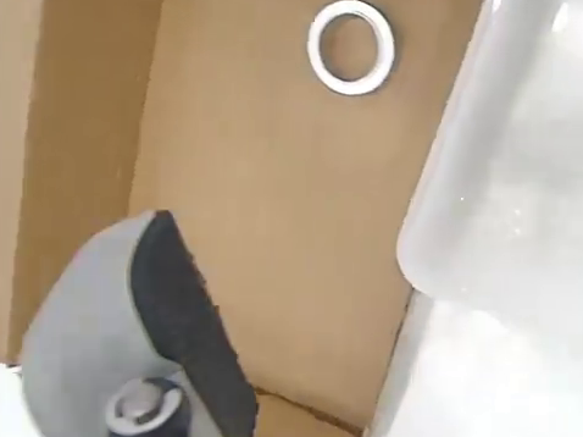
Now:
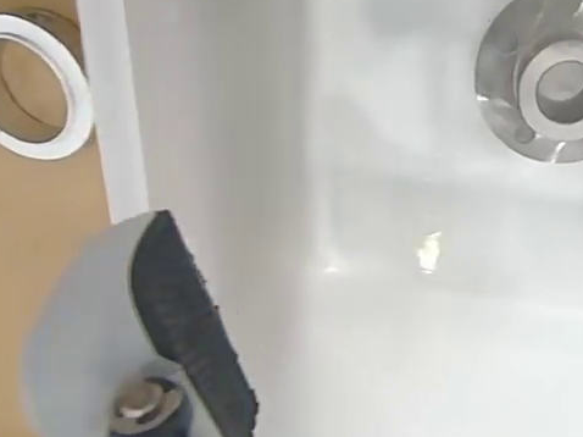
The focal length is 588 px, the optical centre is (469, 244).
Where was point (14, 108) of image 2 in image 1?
[335, 58]
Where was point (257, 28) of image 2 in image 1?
[519, 39]
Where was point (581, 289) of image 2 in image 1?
out of view
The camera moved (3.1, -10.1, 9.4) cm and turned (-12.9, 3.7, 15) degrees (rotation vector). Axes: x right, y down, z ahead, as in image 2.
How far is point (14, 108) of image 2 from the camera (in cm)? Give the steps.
Match in image 1: (335, 58)
Lens distortion: too large to triangulate
Depth ≈ 20.0 cm
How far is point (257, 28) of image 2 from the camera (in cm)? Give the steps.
Match in image 1: (519, 39)
Lens distortion: small
Without the rotation = (519, 39) rotated by (12.9, -3.7, -15) degrees = (405, -125)
Disparity in y = -125 − 28 = -153 px
Pixels from centre = -125 − 244 = -369 px
Depth = (focal length × move down − pixels from centre × move ahead) ÷ disparity = (588 × (-10.1) − (-369) × 9.4) ÷ (-153) = (-5938.8 − (-3468.6)) ÷ (-153) = -2470.2 ÷ (-153) = 16.1 cm
